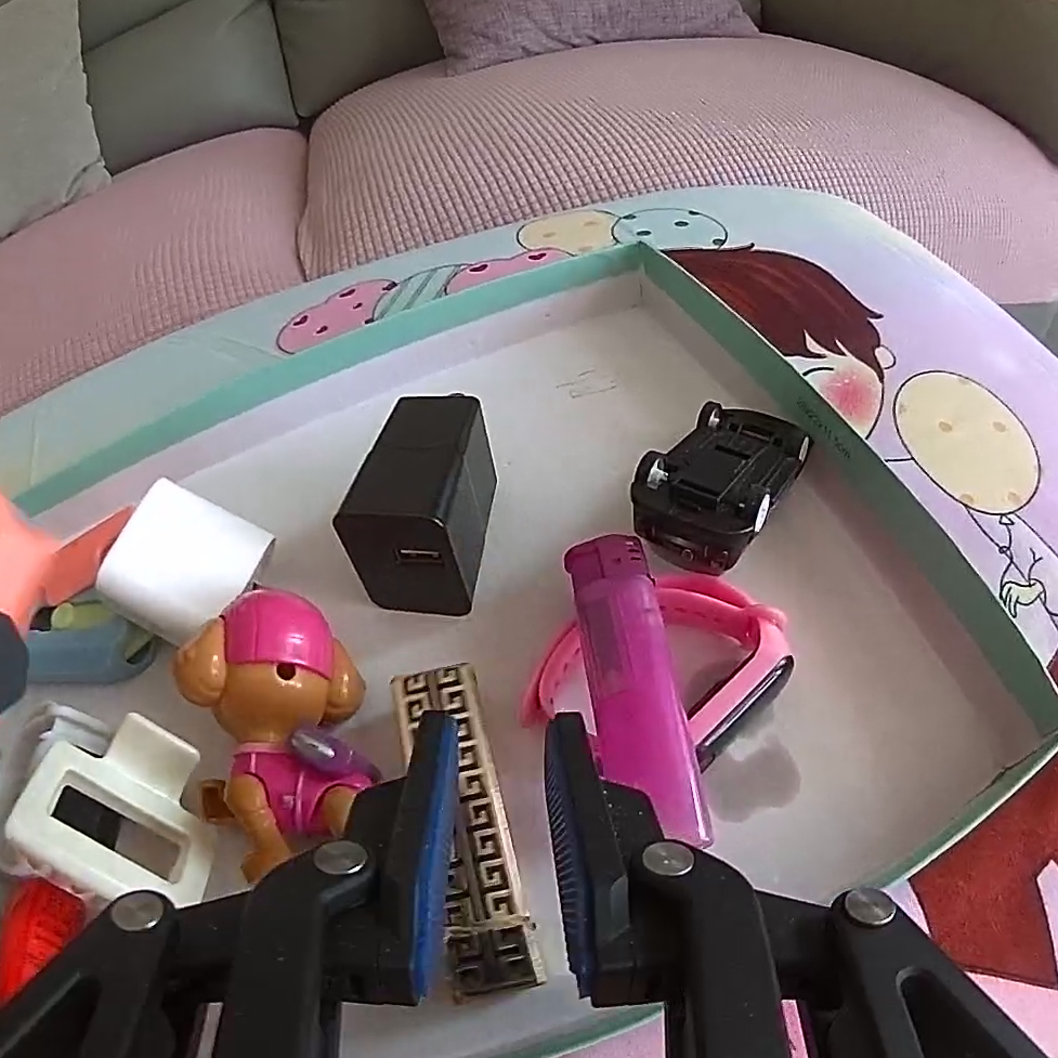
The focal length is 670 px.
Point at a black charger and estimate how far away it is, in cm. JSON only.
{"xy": [414, 512], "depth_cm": 16.3}
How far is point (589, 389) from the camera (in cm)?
23.7
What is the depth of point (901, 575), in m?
0.167
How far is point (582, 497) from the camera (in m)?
0.209
